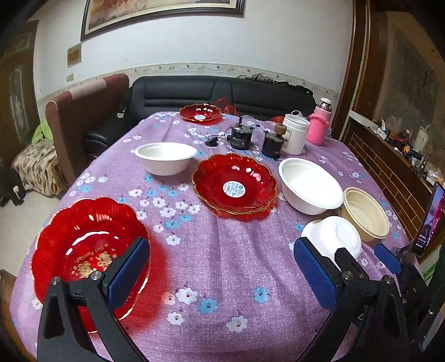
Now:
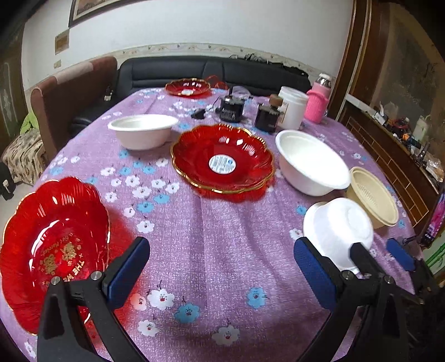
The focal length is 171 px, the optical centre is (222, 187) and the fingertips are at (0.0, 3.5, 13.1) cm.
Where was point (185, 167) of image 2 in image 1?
[204, 191]
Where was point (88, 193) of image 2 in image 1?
[126, 213]
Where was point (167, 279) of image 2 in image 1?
[192, 280]
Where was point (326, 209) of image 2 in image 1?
[319, 226]
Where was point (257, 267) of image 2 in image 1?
[261, 271]
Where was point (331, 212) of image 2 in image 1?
[323, 229]
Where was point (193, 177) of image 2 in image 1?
[210, 201]
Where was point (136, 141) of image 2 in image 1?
[162, 168]
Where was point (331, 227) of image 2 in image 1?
[322, 241]
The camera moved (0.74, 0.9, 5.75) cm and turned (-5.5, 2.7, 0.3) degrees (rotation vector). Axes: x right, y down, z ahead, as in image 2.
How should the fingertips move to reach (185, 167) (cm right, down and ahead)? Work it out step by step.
In image 1: (204, 191)
Lens distortion: small
Corrected for the turn = (204, 191) rotated by (5.5, -2.7, -0.3) degrees = (196, 175)
Disparity in x = 196 − 185 = 11 px
Pixels from centre = 196 − 222 = -26 px
Depth = (focal length × move right − pixels from centre × move ahead) / disparity = (171 × 0.74 − (-26) × 5.75) / 11 = (126.54 − (-149.5)) / 11 = 276.04 / 11 = 25.1 cm
Right of the camera ≈ -5.5 cm
Down from the camera ≈ -3.1 cm
From the fingertips = (right, down, depth) − fingertips = (-5.5, -3.1, 25.1) − (0.0, 3.5, 13.1) = (-5.5, -6.6, 12.0) cm
Between the fingers? no
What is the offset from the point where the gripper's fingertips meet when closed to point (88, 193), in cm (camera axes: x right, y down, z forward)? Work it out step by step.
In image 1: (126, 213)
Lens distortion: too large to triangulate
Depth ≈ 15.1 cm
Right of the camera ≈ -15.2 cm
Down from the camera ≈ 0.7 cm
From the fingertips = (right, down, depth) − fingertips = (-15.2, 0.7, 15.1) − (0.0, 3.5, 13.1) = (-15.2, -2.8, 2.0) cm
Between the fingers? no
